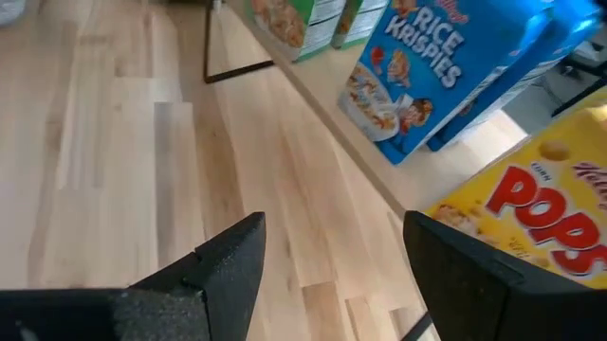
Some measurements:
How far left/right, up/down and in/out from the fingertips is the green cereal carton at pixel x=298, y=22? left 20 millimetres; up 81 millimetres; forward 173 millimetres
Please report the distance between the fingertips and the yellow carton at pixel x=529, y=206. 110 millimetres
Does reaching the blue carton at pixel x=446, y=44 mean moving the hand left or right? right
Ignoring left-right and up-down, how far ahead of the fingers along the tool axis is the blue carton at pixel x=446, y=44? 91 millimetres
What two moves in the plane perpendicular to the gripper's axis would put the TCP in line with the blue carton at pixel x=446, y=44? right 66 millimetres; up 62 millimetres
